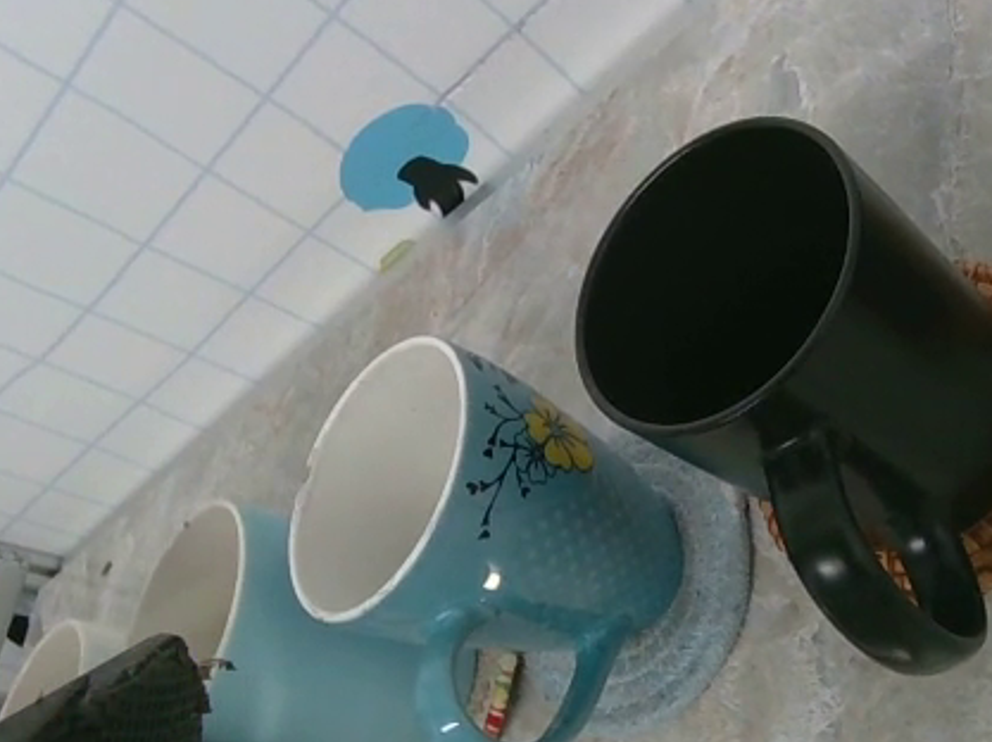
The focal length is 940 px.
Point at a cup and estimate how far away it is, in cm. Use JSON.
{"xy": [465, 519], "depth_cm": 23.1}
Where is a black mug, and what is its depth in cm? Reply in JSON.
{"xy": [771, 324], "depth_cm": 26.9}
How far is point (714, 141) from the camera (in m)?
0.226
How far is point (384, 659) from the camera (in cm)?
32.0
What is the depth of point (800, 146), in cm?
21.1
